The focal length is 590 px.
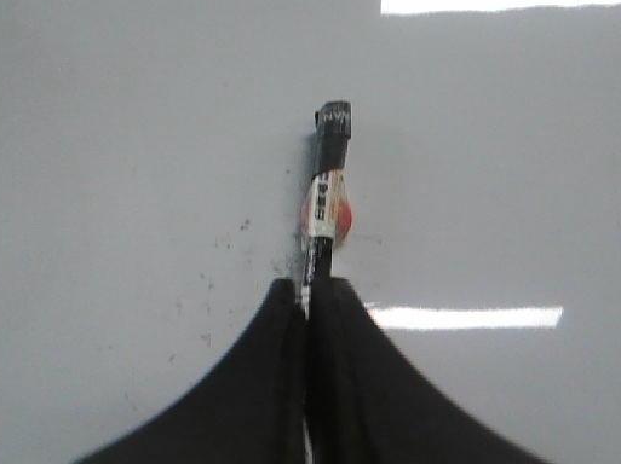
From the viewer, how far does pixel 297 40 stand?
0.38 meters

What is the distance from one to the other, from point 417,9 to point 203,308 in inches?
9.23

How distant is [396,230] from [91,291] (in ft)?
0.60

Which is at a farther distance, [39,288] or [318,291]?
[39,288]

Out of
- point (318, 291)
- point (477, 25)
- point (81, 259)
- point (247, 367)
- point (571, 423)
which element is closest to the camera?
point (247, 367)

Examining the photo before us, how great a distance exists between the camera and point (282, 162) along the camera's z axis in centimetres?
36.4

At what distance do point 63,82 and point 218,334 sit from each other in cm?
18.9

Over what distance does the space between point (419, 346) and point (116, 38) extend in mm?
271

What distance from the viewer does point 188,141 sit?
367 mm

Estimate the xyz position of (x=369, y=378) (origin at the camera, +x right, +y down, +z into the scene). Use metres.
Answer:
(0.008, 0.020, 0.084)

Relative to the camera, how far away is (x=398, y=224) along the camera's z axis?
0.35 metres

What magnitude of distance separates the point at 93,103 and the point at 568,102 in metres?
0.30

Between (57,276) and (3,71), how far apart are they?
0.14 metres

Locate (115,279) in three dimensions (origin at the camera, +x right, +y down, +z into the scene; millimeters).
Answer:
(-114, 28, 351)

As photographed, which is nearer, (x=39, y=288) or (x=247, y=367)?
(x=247, y=367)

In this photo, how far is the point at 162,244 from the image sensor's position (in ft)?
1.17

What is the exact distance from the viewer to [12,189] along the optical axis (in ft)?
1.19

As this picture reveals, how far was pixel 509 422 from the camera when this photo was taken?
1.092 ft

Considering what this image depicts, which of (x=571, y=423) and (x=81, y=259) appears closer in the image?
(x=571, y=423)

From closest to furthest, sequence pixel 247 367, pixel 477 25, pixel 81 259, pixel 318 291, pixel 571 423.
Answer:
pixel 247 367, pixel 318 291, pixel 571 423, pixel 81 259, pixel 477 25

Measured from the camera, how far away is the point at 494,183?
1.180 ft

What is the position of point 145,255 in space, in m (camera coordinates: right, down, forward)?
(-0.097, 0.014, 0.354)

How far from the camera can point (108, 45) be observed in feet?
1.25
